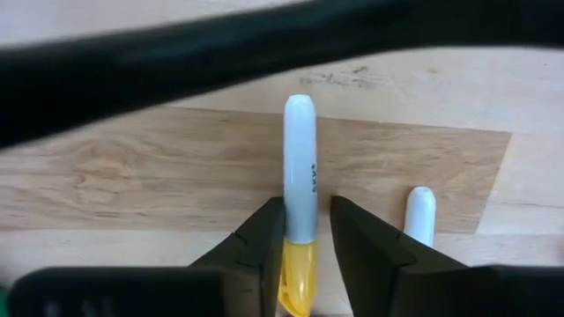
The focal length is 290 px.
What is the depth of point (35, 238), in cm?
10.0
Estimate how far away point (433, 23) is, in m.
0.092
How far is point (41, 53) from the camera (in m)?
0.081
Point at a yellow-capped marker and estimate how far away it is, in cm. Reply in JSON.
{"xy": [298, 269], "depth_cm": 10.3}
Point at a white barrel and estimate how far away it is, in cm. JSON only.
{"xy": [300, 149], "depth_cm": 9.6}
